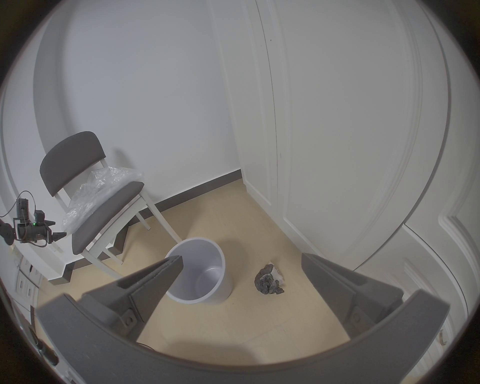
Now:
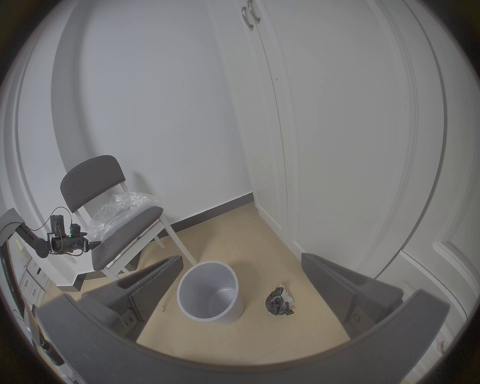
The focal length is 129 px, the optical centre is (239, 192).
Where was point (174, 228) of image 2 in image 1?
[158, 207]
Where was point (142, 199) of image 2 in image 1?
[123, 173]
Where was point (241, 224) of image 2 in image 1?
[228, 201]
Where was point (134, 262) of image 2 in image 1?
[118, 245]
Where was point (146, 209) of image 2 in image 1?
[127, 184]
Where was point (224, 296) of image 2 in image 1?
[211, 275]
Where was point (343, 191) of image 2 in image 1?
[341, 157]
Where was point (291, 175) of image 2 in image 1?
[282, 144]
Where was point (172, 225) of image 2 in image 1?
[156, 204]
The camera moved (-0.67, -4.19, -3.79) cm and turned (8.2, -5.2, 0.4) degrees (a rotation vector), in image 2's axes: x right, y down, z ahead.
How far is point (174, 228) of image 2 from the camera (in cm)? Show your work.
In image 1: (158, 207)
Lens distortion: too large to triangulate
Depth ≈ 103.1 cm
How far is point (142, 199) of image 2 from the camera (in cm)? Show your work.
In image 1: (123, 173)
Lens distortion: too large to triangulate
Depth ≈ 53.4 cm
